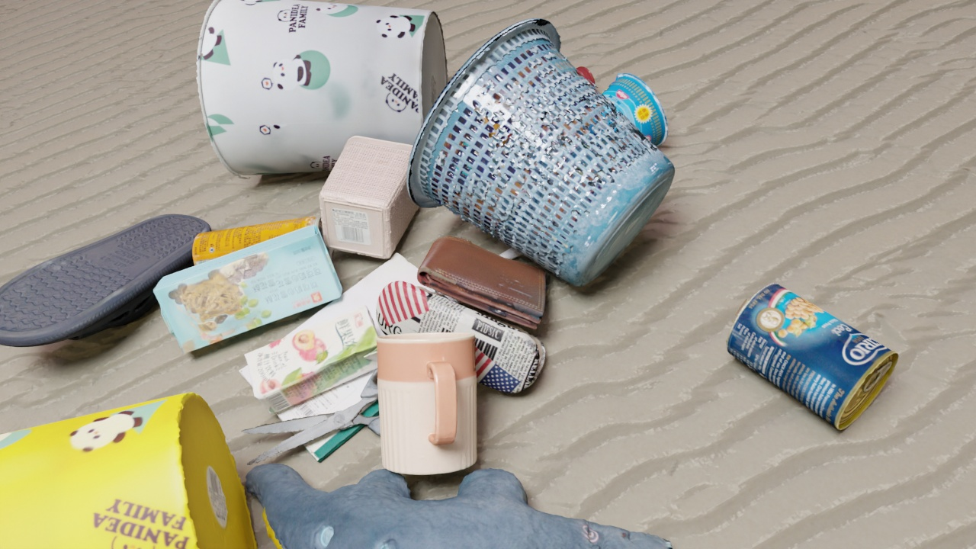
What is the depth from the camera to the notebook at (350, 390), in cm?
70.2
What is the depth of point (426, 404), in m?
0.522
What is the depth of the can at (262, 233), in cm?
79.4
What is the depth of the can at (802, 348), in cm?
58.4
